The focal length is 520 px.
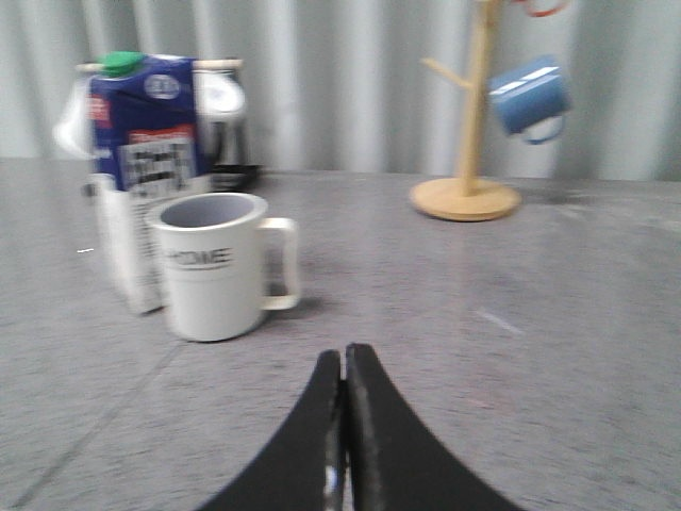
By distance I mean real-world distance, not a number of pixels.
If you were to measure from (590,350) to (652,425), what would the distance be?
74mm

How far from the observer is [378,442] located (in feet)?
0.25

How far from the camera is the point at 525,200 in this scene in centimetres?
66.0

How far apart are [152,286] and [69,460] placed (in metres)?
0.17

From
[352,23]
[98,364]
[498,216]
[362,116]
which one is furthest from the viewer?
[362,116]

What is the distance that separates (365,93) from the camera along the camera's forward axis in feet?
2.60

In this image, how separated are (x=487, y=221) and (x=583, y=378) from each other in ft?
0.92

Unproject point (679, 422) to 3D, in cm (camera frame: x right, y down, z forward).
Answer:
(20.0, 10.5, 30.9)

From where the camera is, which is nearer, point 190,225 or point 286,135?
point 190,225

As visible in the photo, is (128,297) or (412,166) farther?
(412,166)

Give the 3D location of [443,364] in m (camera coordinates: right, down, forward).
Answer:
(0.074, 0.085, 0.368)

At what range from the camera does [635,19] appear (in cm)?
66.9

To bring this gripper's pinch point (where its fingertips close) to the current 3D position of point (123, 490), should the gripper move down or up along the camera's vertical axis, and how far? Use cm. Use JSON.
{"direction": "down", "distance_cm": 10.0}

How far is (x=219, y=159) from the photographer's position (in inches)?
26.27

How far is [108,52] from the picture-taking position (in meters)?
0.87

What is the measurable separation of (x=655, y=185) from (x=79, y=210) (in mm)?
760

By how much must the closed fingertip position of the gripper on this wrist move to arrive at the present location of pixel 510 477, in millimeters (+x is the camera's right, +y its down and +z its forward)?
(88, 92, 163)

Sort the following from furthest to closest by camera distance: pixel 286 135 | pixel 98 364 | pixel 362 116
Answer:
pixel 286 135 > pixel 362 116 > pixel 98 364

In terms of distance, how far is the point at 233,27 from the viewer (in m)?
0.82

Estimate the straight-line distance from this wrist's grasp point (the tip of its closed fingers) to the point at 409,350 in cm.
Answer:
27.6

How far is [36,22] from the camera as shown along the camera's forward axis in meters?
0.88

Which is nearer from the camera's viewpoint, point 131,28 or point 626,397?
point 626,397

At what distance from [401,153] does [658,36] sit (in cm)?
36.5

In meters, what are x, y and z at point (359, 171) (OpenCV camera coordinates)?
(0.035, -0.115, 0.847)

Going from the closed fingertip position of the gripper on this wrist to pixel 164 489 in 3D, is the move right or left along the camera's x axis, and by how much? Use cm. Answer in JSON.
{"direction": "left", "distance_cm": 9.5}

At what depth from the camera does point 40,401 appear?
0.35 m

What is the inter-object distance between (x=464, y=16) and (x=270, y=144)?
364 millimetres
